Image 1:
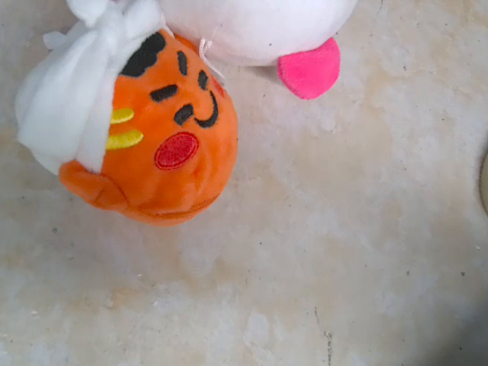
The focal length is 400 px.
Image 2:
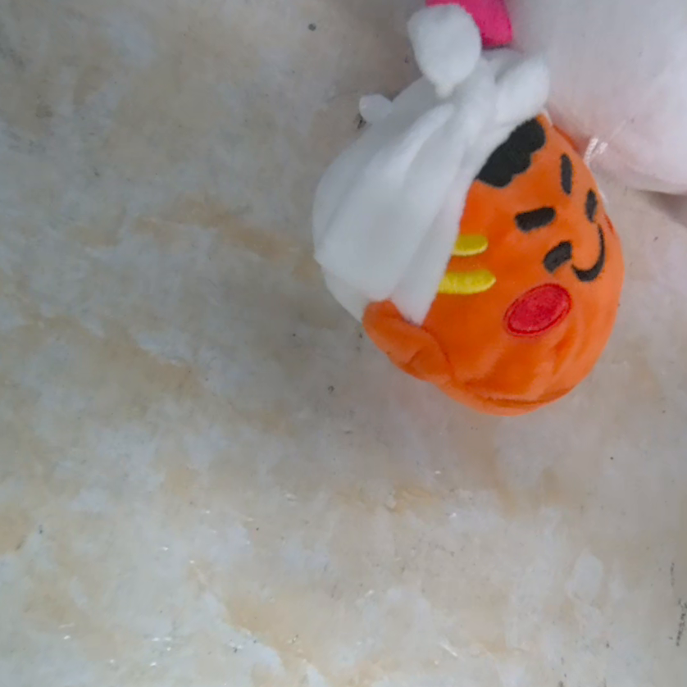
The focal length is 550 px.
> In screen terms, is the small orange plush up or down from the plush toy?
down
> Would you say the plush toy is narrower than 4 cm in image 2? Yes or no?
no
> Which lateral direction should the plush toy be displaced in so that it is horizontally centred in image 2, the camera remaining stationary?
left
